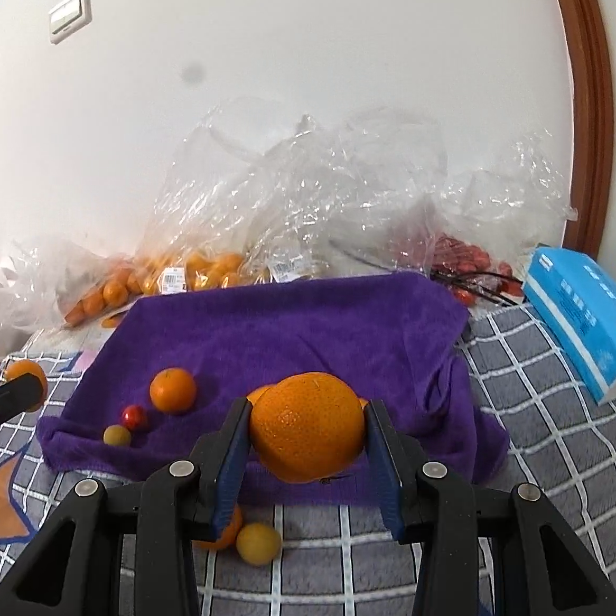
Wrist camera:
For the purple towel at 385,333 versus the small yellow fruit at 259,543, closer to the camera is the small yellow fruit.
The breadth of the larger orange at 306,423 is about 0.039 m.
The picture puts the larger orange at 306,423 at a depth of 0.099 m.
